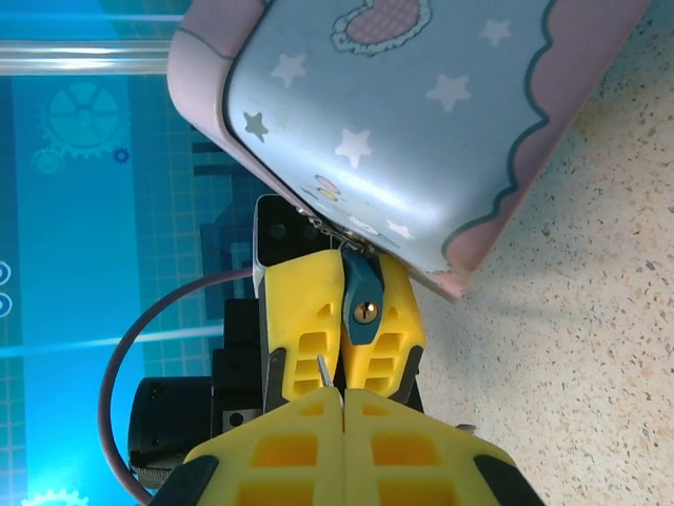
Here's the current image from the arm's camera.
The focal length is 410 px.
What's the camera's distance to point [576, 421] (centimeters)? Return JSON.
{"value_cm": 23.5}
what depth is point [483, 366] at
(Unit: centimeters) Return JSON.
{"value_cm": 34.1}
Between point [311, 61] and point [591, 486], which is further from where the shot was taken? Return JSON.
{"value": "point [591, 486]"}
